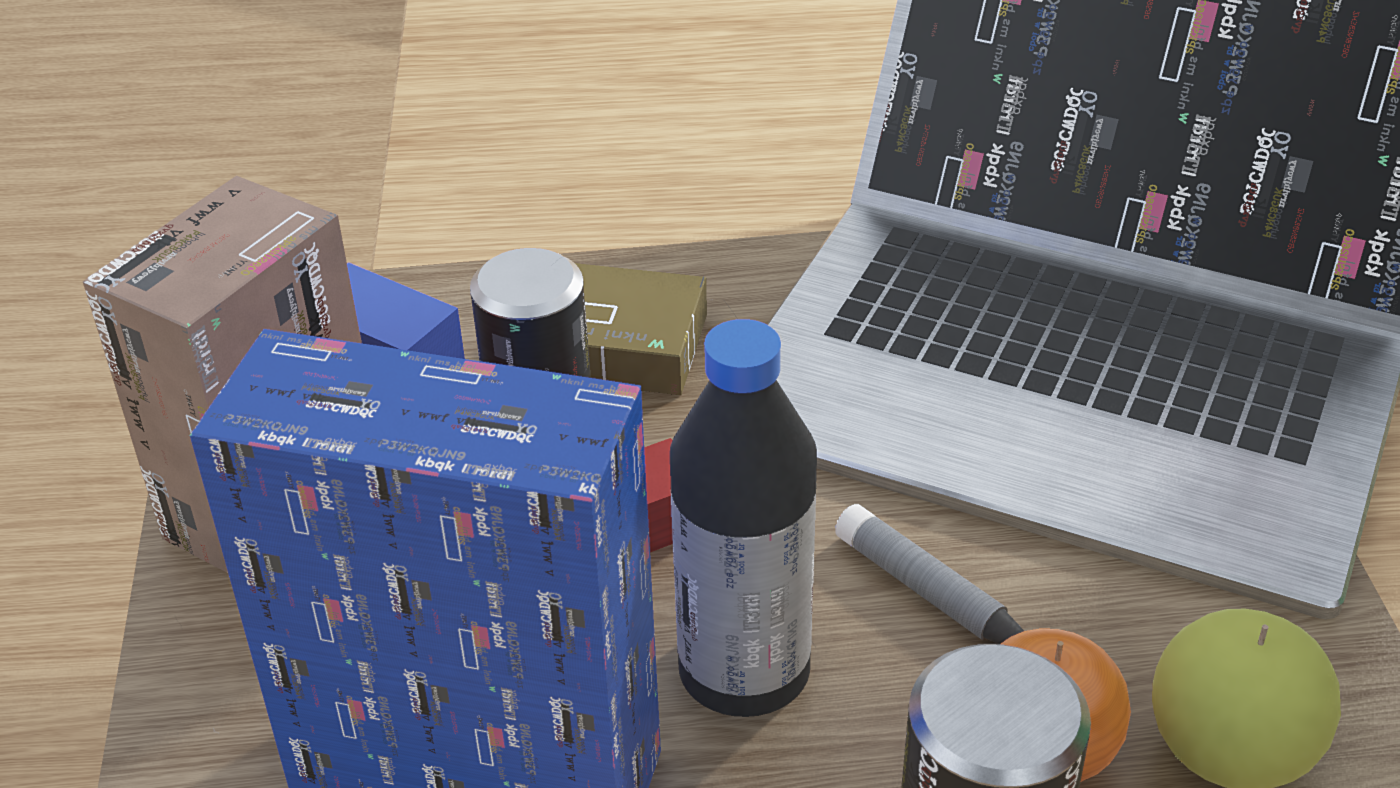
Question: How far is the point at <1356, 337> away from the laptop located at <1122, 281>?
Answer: Roughly 130mm in a straight line.

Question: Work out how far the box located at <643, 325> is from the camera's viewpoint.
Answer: Maybe 970mm.

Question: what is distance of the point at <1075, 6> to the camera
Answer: 1024mm.

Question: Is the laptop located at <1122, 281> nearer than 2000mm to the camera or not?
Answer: Yes

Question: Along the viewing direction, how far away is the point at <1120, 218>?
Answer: I'd estimate 1026mm.

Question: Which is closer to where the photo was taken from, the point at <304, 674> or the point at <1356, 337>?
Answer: Closer: the point at <304, 674>

